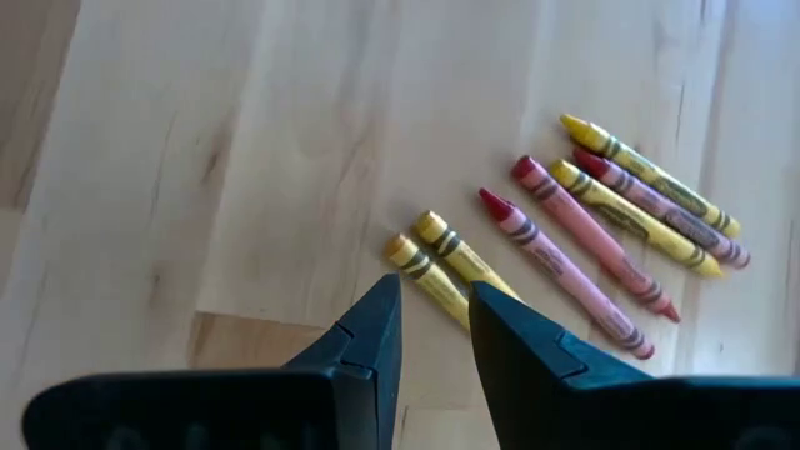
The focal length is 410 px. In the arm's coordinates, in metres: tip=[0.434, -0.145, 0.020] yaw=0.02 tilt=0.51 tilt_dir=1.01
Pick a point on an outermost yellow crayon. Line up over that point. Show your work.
Outermost yellow crayon: pixel (404, 254)
Spot straight below the gripper: (418, 286)
Error right in the picture ≈ -0.005 m
Error up in the picture ≈ 0.010 m
Picture right, in the arm's axes = (cos(yaw), sin(yaw)) = (cos(0.02), sin(0.02)) = (1.000, 0.020)
Picture up, in the arm's axes = (-sin(yaw), cos(yaw)) = (-0.020, 1.000)
Move = error right × picture right + error up × picture up = -0.005 × (1.000, 0.020) + 0.010 × (-0.020, 1.000) = (-0.005, 0.010) m
Goal = tip + move = (0.434, -0.145) + (-0.005, 0.010) = (0.429, -0.135) m
Length of the move = √((-0.005)² + 0.010²) = 0.011 m
Lined up before the move (within 0.02 m)? 0.011 < 0.02, so yes
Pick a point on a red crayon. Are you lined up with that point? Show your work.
Red crayon: pixel (515, 224)
Spot straight below the gripper: (418, 286)
Error right in the picture ≈ 0.033 m
Error up in the picture ≈ 0.020 m
Picture right, in the arm's axes = (cos(yaw), sin(yaw)) = (cos(0.02), sin(0.02)) = (1.000, 0.020)
Picture up, in the arm's axes = (-sin(yaw), cos(yaw)) = (-0.020, 1.000)
Move = error right × picture right + error up × picture up = 0.033 × (1.000, 0.020) + 0.020 × (-0.020, 1.000) = (0.033, 0.021) m
Goal = tip + move = (0.434, -0.145) + (0.033, 0.021) = (0.467, -0.124) m
Length of the move = √(0.033² + 0.021²) = 0.039 m
Lined up (within 0.02 m)? 0.039 ≥ 0.02, so no
